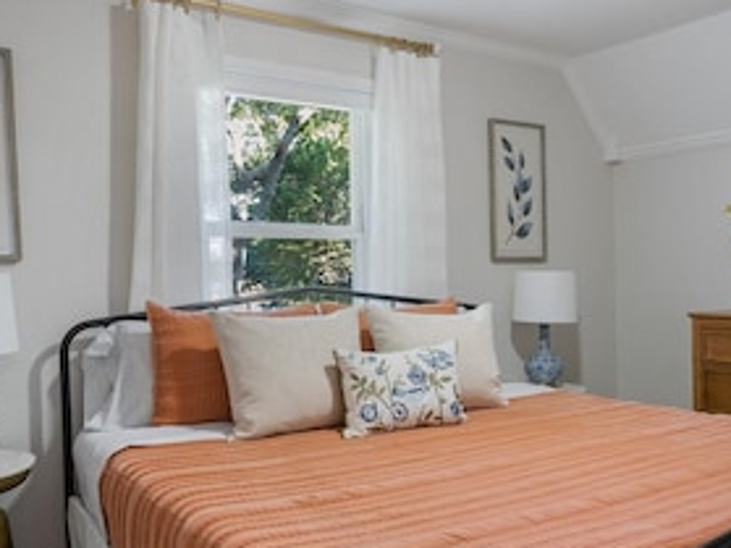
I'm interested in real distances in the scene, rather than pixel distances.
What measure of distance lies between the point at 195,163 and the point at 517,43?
82.0 inches

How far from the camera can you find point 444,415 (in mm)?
2767

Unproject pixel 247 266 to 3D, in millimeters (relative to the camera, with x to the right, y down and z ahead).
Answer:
(-539, -47, 3703)

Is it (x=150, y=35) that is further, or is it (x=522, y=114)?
(x=522, y=114)

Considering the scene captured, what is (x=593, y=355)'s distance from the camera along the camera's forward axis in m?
4.81

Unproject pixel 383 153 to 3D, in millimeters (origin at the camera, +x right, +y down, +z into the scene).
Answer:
(103, -618, 3909)

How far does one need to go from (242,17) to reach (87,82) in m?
0.75

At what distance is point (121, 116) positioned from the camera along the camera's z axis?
131 inches

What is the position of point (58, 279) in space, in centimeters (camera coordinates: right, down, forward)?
(-120, 1, 320)

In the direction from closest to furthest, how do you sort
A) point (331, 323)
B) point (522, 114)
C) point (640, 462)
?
point (640, 462)
point (331, 323)
point (522, 114)

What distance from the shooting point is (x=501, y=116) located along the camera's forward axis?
4.44 metres

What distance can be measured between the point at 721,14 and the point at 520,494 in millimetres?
2989

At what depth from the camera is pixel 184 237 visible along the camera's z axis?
3.32 metres

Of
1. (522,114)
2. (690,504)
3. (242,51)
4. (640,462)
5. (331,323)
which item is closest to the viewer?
(690,504)

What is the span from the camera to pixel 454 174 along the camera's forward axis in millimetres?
4268

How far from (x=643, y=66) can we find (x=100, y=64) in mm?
2921

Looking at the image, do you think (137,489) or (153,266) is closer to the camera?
(137,489)

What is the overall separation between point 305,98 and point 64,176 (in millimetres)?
1182

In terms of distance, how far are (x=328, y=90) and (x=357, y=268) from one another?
91cm

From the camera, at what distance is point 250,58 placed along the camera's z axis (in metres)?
3.59

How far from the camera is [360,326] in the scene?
10.3 ft

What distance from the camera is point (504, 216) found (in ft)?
14.5

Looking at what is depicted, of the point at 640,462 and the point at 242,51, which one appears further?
the point at 242,51
